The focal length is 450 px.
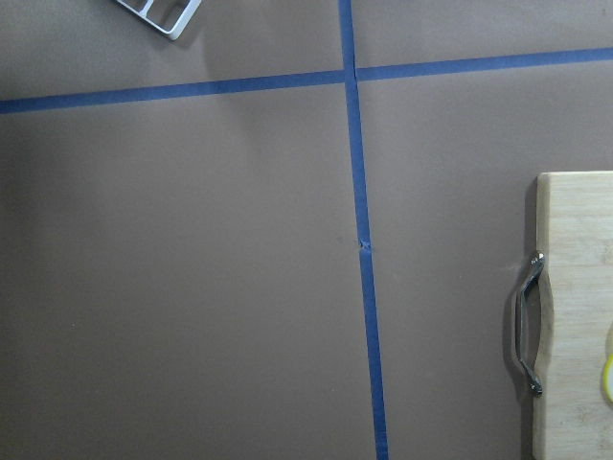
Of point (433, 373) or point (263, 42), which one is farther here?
point (433, 373)

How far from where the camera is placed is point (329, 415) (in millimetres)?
367

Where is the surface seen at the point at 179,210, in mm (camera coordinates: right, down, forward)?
(-100, -18, 351)

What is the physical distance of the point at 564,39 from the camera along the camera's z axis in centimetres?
35.1

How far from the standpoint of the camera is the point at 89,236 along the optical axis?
350mm

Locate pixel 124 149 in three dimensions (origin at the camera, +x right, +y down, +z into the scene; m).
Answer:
(-0.142, -0.065, 0.346)

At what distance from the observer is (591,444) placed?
1.174ft

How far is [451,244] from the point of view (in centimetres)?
36.0

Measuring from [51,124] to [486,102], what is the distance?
0.339 metres

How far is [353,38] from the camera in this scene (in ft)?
1.134

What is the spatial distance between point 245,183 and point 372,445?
0.783 ft

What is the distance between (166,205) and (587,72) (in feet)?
1.151

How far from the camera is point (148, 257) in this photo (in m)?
0.353

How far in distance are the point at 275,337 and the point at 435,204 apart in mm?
167

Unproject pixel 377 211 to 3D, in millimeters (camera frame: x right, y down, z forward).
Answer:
(57, -17, 356)

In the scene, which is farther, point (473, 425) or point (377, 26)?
point (473, 425)

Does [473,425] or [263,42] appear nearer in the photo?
[263,42]

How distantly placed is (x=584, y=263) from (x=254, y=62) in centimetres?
30.1

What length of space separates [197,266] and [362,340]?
0.478ft

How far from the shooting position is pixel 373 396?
1.203 feet

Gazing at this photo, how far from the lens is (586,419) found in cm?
35.6
